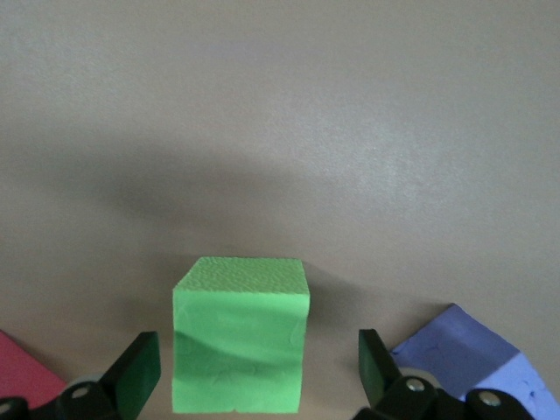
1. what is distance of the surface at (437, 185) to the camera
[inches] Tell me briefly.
Looks like 7.8 inches.
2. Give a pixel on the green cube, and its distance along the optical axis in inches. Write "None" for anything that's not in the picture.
(241, 346), 5.8 inches
